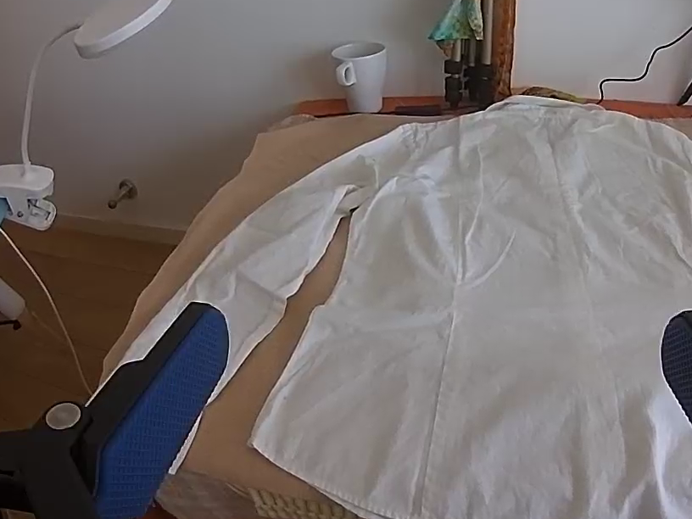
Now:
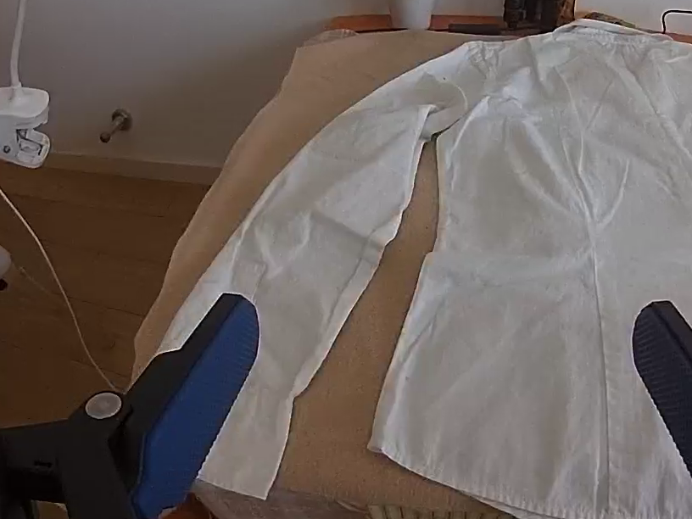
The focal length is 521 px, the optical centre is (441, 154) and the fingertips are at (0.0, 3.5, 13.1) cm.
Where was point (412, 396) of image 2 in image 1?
[284, 412]
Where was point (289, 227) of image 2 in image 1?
[220, 284]
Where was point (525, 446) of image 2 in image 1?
[359, 457]
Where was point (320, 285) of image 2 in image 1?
[235, 328]
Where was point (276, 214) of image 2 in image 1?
[212, 273]
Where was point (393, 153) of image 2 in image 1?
[305, 227]
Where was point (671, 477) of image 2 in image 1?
[479, 497]
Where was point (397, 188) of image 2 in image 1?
[302, 255]
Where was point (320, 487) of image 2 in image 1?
[211, 470]
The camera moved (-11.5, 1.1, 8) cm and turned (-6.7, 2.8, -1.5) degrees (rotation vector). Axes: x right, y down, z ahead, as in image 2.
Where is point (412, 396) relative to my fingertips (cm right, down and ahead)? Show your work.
Match in image 1: (284, 412)
Lens distortion: too large to triangulate
Estimated depth ~ 25.3 cm
Right of the camera ~ -1.6 cm
Down from the camera ~ 12.8 cm
Offset = (right, down, depth) - fingertips = (-1.6, 12.8, 25.3) - (0.0, 3.5, 13.1) = (-1.6, 9.3, 12.2) cm
If I closed now, would that point be between the fingertips? no
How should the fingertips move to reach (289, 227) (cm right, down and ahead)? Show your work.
Match in image 1: (220, 284)
Lens distortion: too large to triangulate
Estimated depth ~ 33.9 cm
Right of the camera ~ -10.3 cm
Down from the camera ~ 5.0 cm
Offset = (right, down, depth) - fingertips = (-10.3, 5.0, 33.9) - (0.0, 3.5, 13.1) = (-10.3, 1.5, 20.8) cm
If I closed now, would that point be between the fingertips? no
